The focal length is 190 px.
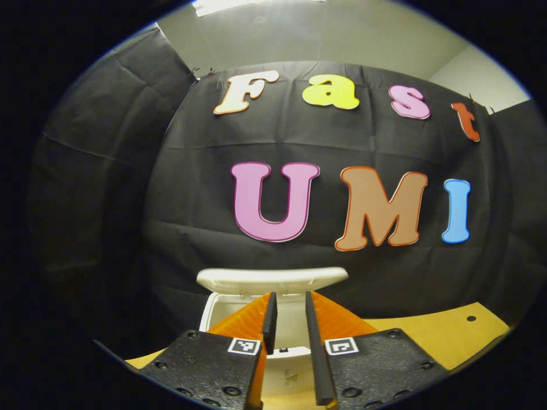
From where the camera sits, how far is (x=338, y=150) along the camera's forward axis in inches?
21.38

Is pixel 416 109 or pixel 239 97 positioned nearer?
pixel 416 109

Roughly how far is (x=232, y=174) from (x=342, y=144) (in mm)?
401

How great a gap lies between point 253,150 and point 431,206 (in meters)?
0.67

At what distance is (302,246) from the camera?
22.45 inches

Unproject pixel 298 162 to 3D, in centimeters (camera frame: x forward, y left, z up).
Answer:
(57.2, -8.1, 15.9)

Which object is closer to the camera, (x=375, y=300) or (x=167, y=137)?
(x=375, y=300)

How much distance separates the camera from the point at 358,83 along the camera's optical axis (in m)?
0.52

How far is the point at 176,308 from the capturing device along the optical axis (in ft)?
2.10

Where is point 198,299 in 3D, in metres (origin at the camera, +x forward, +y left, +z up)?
(0.634, 0.342, -0.457)

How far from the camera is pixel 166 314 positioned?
63.6 centimetres

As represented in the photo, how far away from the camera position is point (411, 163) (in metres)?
0.46

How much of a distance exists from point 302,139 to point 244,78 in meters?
0.53

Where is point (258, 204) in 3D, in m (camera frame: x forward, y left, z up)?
(0.609, 0.050, 0.003)

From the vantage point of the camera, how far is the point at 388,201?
478mm

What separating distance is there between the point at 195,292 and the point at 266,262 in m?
0.38

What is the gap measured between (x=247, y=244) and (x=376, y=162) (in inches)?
21.35

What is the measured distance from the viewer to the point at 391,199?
1.569 ft

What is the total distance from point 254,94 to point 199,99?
31.5cm

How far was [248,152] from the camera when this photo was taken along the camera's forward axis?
2.061ft

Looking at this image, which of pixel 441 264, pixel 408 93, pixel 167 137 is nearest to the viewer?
pixel 441 264

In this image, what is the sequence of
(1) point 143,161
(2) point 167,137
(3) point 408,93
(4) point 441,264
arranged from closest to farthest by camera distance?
(4) point 441,264 → (3) point 408,93 → (1) point 143,161 → (2) point 167,137

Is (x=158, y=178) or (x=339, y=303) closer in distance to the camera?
(x=339, y=303)
